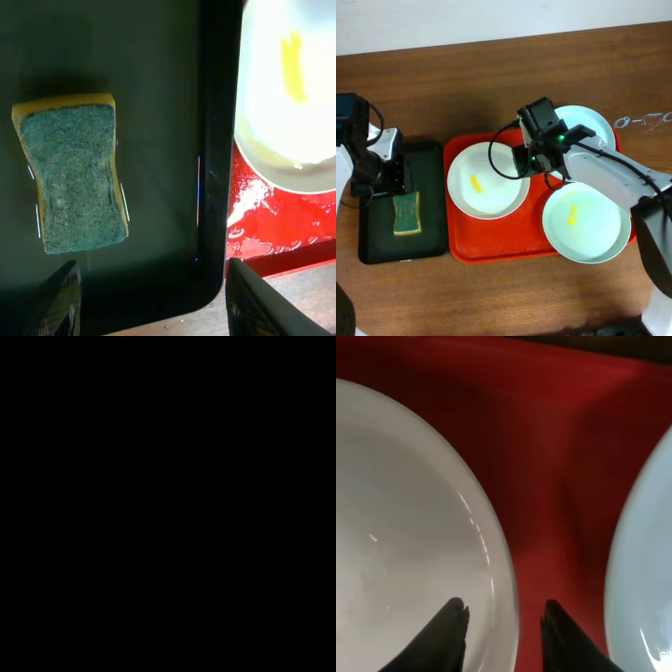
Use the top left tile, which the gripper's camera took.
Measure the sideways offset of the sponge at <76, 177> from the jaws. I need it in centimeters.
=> left 4.5 cm
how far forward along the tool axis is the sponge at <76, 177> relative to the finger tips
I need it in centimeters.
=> approximately 8.4 cm
